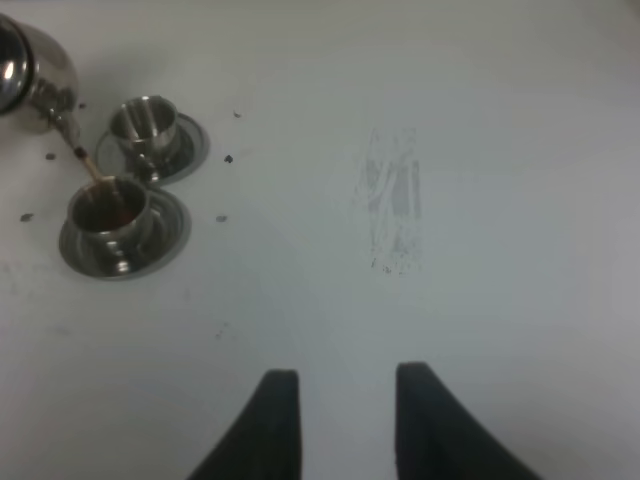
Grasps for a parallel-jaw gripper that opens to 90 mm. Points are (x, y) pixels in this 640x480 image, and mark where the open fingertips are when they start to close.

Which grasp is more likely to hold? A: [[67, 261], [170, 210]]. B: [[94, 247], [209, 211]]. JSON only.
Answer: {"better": "A", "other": "finger_hits_object"}

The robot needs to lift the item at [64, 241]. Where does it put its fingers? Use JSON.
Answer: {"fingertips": [[50, 240], [167, 204]]}

